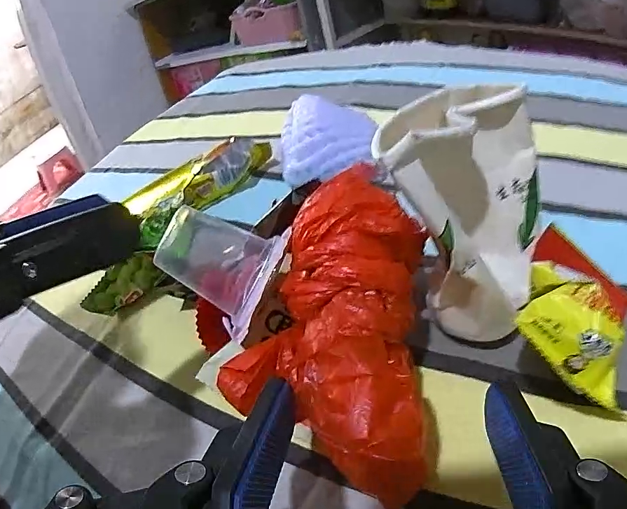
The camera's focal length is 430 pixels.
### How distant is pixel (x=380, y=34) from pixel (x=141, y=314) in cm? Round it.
117 centimeters

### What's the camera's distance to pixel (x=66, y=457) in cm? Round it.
16 centimeters

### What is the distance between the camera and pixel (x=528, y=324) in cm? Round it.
11 centimeters

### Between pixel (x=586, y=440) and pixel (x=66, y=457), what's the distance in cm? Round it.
21 centimeters

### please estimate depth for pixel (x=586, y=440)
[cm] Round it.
11 centimeters

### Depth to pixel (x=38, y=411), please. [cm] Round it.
18 centimeters

